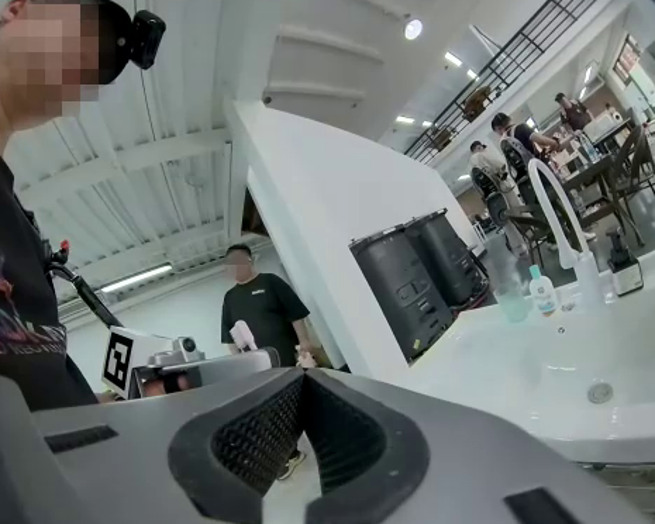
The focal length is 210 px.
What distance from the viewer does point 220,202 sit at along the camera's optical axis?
266.2 cm

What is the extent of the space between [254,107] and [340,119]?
5.209 m

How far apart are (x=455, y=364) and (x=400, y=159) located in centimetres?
363.5

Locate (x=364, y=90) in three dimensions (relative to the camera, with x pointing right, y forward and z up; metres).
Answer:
(1.128, 5.050, 4.813)

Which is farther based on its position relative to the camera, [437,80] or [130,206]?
[437,80]

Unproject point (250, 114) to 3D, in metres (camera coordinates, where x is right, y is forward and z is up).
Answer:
(-0.538, 1.285, 1.066)

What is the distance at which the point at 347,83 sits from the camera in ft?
15.392

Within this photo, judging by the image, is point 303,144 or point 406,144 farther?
point 406,144

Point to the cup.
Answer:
(514, 293)

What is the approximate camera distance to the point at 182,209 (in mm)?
2334

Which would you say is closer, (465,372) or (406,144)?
(465,372)

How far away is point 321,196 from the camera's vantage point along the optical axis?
1260 millimetres

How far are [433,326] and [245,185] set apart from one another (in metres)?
2.373

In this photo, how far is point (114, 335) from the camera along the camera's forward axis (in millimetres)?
153

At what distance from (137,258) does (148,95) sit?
7.495 ft

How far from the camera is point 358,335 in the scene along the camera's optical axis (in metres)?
1.056

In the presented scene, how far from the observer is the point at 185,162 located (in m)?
1.754

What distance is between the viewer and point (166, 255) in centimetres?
267.0
